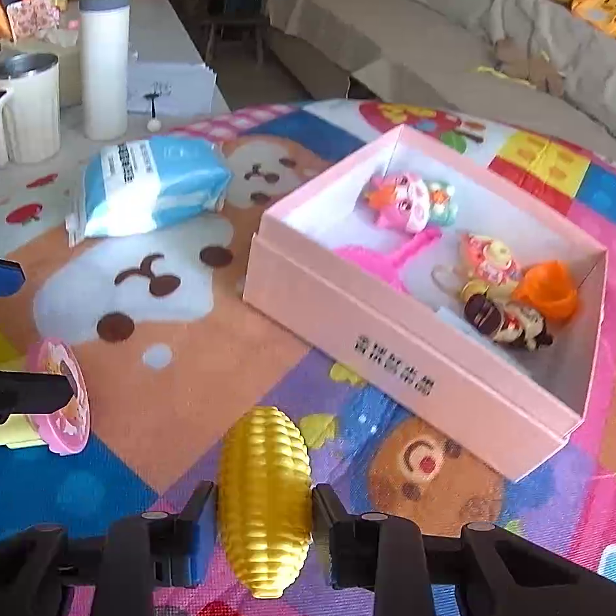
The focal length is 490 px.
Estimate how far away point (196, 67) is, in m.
0.797
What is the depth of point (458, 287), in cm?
34.3
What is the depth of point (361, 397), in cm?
27.7
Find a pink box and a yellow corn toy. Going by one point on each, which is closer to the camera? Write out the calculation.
Pink box: pixel (511, 405), depth: about 22.7 cm
Yellow corn toy: pixel (264, 465), depth: about 13.0 cm
Comparison: 13.0 < 22.7
Closer to the camera: yellow corn toy
